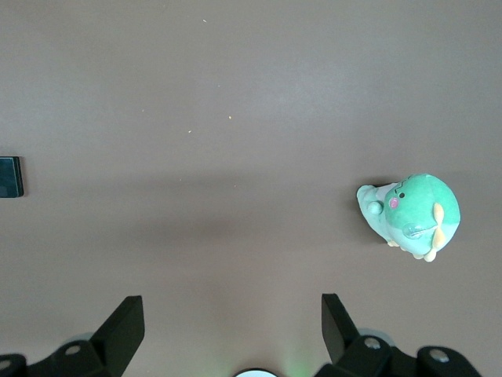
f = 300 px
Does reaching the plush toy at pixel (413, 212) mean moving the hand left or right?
Right
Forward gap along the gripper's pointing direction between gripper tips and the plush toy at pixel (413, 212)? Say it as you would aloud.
Two hundred seventy-four millimetres
